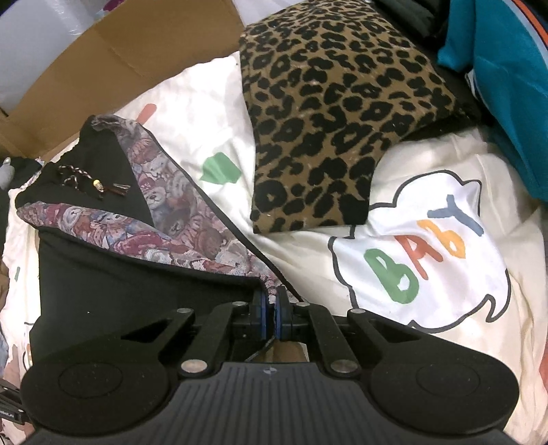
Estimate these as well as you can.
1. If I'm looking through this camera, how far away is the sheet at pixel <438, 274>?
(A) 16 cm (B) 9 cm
A
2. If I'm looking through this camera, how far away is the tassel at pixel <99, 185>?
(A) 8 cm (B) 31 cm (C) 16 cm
B
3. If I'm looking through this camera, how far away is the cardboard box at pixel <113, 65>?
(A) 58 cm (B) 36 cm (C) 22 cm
B
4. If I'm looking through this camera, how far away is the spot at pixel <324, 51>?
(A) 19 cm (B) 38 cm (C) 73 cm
A
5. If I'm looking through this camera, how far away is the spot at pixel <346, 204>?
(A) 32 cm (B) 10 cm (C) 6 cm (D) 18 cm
D
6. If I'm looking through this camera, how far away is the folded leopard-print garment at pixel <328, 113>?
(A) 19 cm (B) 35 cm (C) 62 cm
A
